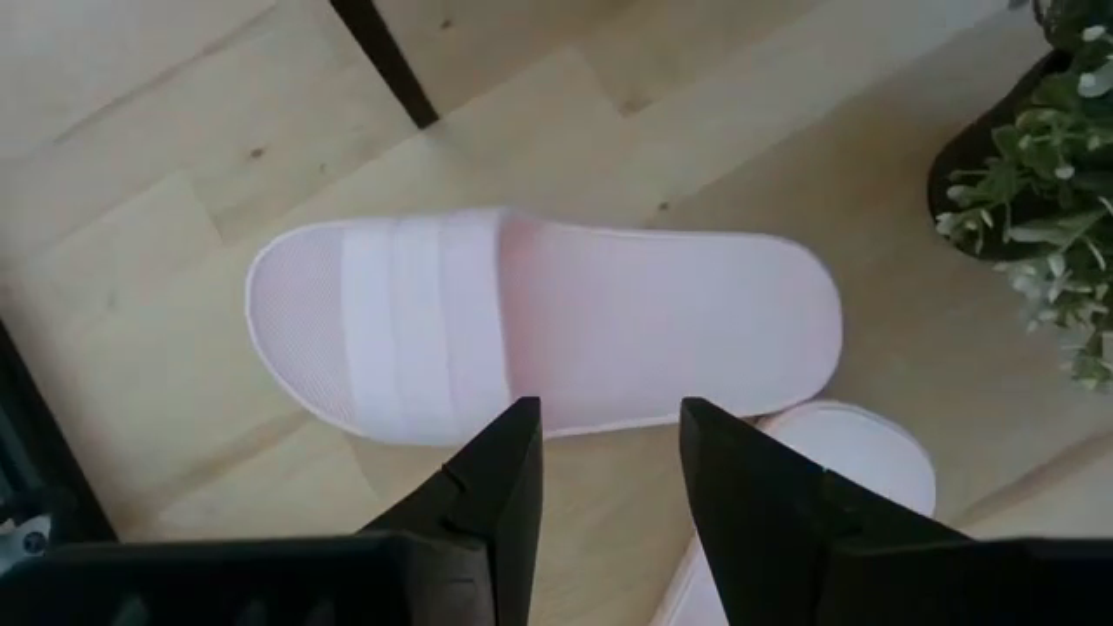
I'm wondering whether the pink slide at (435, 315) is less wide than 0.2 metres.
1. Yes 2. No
1.
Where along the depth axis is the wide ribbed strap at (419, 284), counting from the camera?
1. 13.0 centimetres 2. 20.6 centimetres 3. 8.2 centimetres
2.
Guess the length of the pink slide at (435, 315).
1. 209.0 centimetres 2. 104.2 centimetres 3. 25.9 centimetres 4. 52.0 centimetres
3.
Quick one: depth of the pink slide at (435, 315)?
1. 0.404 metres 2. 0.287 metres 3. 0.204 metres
3.
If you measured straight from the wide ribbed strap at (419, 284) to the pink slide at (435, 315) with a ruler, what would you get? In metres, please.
0.013 metres
